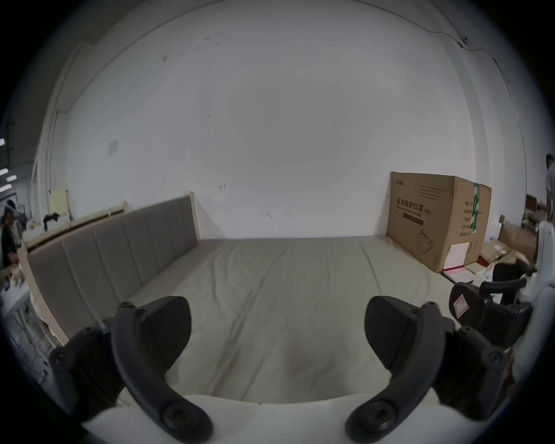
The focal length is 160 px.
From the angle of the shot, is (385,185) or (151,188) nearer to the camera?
(385,185)

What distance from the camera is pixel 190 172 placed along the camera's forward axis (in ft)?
3.638

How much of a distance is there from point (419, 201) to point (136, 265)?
1553 millimetres

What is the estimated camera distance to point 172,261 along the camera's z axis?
33.64 inches

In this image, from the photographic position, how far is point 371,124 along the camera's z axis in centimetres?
91.5

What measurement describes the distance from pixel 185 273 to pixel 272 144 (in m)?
0.942

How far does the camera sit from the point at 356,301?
0.511 meters

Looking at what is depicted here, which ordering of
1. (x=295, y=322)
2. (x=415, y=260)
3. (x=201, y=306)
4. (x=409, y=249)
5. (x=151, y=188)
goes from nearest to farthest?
(x=295, y=322) → (x=201, y=306) → (x=415, y=260) → (x=409, y=249) → (x=151, y=188)

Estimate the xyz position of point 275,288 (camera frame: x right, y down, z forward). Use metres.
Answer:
(-0.011, 0.267, 0.630)

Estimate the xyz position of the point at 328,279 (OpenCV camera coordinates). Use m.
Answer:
(0.222, 0.246, 0.669)

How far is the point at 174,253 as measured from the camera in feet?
2.893

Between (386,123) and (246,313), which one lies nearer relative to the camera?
(246,313)

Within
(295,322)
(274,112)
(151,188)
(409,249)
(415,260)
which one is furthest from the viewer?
(151,188)

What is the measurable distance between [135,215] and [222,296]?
1.870 feet

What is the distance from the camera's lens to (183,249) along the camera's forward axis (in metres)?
0.985

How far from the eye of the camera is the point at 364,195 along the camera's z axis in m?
1.074

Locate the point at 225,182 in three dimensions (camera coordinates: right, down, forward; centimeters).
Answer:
(-37.8, -28.7, 111.9)

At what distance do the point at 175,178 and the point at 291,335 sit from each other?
51.71 inches

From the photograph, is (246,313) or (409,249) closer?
(246,313)

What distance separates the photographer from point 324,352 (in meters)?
0.338

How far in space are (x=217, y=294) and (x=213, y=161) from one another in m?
0.910

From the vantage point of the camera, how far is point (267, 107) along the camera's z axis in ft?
3.110

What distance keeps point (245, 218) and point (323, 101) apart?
3.316ft
